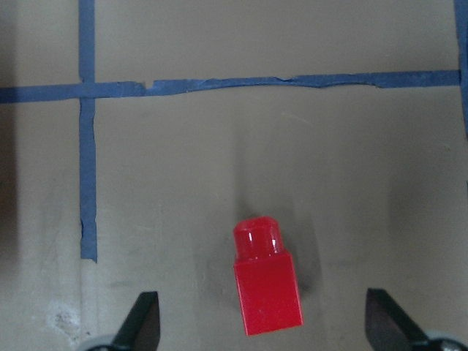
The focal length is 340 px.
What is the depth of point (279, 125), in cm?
21.0
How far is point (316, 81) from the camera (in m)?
0.21
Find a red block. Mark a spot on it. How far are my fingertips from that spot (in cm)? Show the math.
Where the fingertips would meet: pixel (261, 300), depth ≈ 16.0 cm
Red block: pixel (264, 267), depth ≈ 17.8 cm
Forward = object depth - fingertip depth = 17.8 - 16.0 = 1.8 cm
Right of the fingertips ≈ 0.3 cm
Down from the fingertips ≈ -1.0 cm
Straight-line distance = √(forward² + right² + down²) = √(1.8² + 0.3² + (-1.0)²) = 2.1 cm
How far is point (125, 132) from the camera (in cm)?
21.0
